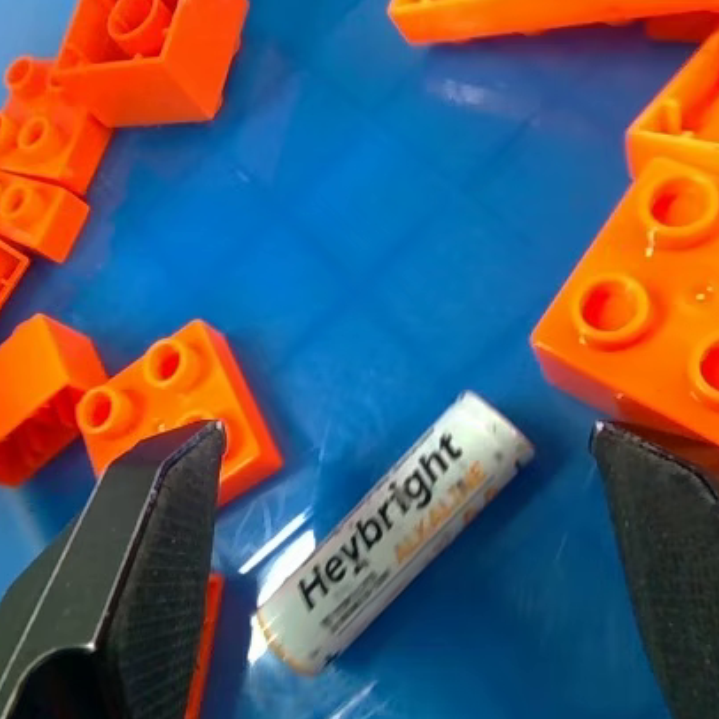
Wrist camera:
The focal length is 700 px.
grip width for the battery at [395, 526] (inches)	0.5
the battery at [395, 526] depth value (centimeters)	10.5
